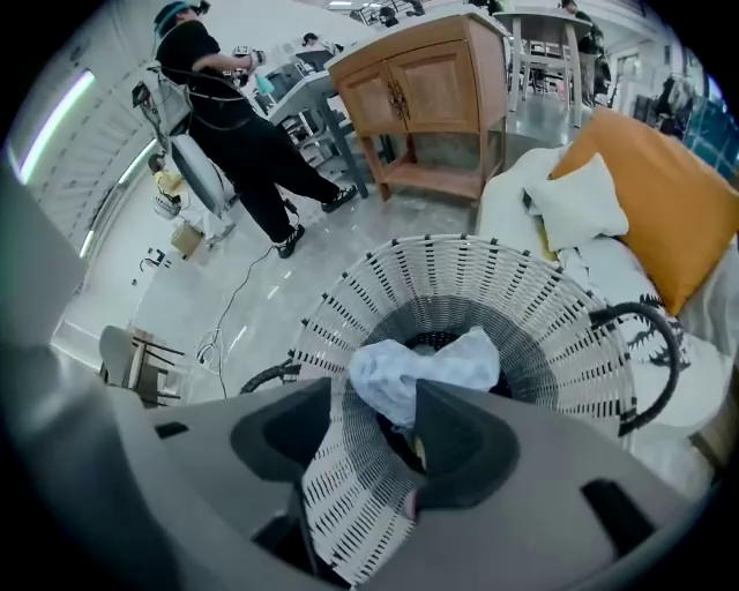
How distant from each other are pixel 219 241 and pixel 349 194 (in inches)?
96.24

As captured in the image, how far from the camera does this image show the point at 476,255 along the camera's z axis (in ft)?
0.697

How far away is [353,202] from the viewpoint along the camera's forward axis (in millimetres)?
1151

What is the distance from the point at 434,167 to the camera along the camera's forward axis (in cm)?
81.5

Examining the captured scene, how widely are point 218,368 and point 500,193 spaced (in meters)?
1.625

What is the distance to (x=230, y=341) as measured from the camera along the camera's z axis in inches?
35.99

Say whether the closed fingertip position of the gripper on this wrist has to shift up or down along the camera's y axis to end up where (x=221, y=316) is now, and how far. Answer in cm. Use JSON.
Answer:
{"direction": "down", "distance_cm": 11.2}

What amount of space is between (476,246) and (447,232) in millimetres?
625

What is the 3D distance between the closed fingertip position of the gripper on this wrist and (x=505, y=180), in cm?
70.6

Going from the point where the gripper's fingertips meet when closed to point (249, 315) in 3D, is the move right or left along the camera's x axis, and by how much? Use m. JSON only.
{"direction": "left", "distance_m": 0.773}

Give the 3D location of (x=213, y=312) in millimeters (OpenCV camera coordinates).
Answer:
(-1373, 143, 1175)

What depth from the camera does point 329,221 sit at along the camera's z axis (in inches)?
44.99

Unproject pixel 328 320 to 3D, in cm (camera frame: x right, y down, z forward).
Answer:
(-6.2, 3.4, 23.1)

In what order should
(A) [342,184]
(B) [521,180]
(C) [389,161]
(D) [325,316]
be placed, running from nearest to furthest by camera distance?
1. (D) [325,316]
2. (B) [521,180]
3. (C) [389,161]
4. (A) [342,184]

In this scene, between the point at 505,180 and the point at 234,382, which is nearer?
the point at 505,180

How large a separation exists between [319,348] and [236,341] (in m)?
1.052

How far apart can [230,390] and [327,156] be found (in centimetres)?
204.5

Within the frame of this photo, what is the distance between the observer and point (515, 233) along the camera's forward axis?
381 mm

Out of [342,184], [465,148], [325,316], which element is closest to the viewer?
[325,316]

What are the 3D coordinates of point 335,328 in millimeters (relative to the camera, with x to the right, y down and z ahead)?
(-55, 47, 243)

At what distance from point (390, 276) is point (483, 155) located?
22.83 inches

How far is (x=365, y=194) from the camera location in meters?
1.110

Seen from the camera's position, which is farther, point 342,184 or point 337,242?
point 342,184

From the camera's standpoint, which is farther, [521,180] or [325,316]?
[521,180]

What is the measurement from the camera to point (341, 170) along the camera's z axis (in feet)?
4.012

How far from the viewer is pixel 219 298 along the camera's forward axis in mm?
1237

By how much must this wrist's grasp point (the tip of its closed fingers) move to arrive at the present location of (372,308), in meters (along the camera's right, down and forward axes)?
(0.005, -0.032, 0.173)
